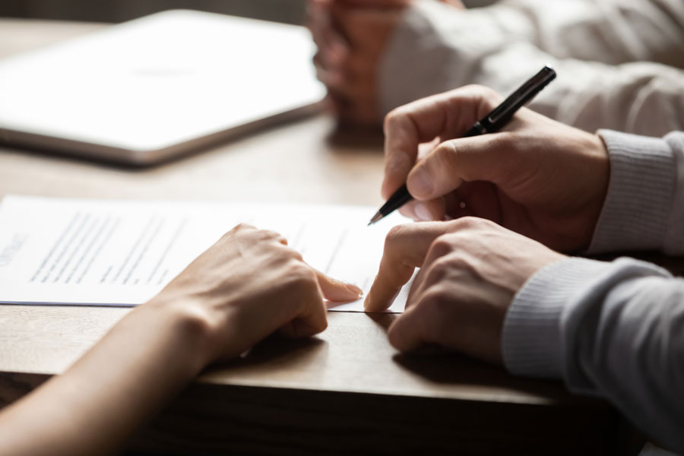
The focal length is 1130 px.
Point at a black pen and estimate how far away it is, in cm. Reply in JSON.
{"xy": [482, 128], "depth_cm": 62.4}
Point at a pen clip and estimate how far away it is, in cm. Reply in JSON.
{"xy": [520, 96], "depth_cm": 61.9}
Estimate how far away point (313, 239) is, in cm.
62.9
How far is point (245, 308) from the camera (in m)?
0.513
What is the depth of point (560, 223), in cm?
61.6
